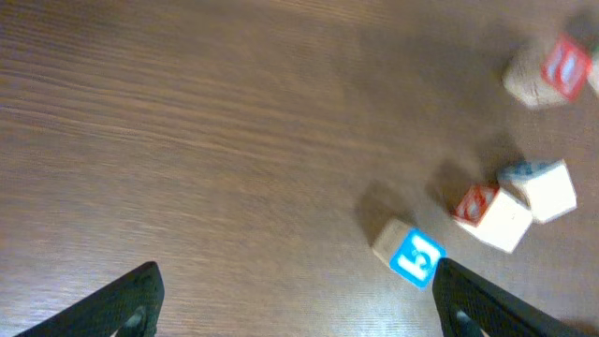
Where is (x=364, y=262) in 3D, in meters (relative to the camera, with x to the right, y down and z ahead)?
(0.047, 0.069, 0.224)

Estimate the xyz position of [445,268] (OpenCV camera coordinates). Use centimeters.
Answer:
(4.3, 2.9, 8.8)

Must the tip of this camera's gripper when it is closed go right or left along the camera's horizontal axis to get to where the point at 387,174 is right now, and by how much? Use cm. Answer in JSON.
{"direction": "right", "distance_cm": 6.5}

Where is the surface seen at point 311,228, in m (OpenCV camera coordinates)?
(0.008, 0.042, 0.217)

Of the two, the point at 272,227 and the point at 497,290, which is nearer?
the point at 497,290

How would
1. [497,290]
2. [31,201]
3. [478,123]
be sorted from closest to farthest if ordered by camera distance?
[497,290] < [31,201] < [478,123]

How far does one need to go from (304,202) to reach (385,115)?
0.085m

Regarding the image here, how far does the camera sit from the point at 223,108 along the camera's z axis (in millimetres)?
205

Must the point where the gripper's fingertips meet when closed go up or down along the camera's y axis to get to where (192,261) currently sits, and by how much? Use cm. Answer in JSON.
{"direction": "down", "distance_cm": 3.0}

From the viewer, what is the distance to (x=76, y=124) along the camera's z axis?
19.4 centimetres

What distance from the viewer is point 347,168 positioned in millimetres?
218

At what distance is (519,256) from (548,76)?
0.451ft

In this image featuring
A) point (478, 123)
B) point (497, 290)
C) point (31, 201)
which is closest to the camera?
point (497, 290)

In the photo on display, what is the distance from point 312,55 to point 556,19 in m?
0.194

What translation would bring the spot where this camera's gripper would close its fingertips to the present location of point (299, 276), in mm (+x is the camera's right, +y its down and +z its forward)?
(1, 43, 123)

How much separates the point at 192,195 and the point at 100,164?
0.062 m

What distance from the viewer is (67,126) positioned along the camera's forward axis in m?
0.194

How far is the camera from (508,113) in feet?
0.758

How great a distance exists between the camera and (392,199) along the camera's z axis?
223mm

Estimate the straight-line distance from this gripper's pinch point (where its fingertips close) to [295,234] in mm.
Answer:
121

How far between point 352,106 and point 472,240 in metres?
0.140

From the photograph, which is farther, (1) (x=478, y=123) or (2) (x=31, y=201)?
(1) (x=478, y=123)

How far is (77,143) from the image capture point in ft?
0.639

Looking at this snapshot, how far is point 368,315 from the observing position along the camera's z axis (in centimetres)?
22.7

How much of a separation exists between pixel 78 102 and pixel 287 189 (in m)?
0.147

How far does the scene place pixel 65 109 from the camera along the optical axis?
19.3 cm

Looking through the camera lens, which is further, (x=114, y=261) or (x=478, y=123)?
(x=478, y=123)
